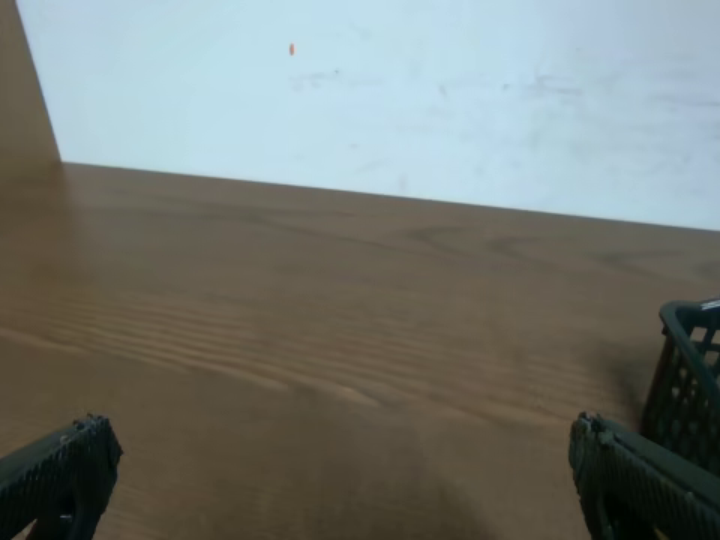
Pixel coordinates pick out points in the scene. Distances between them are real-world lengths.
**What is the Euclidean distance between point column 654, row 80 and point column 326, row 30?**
345 millimetres

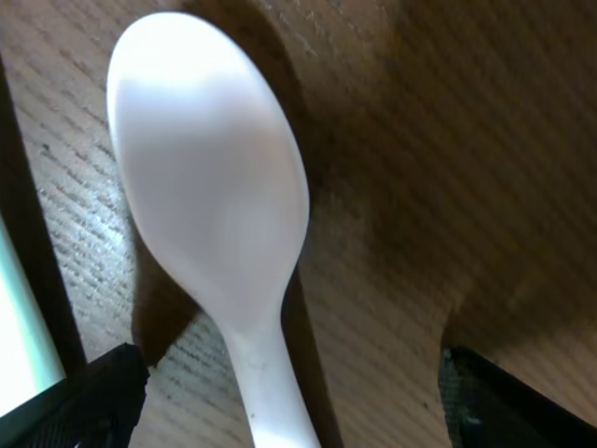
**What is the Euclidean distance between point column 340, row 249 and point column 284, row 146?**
28 millimetres

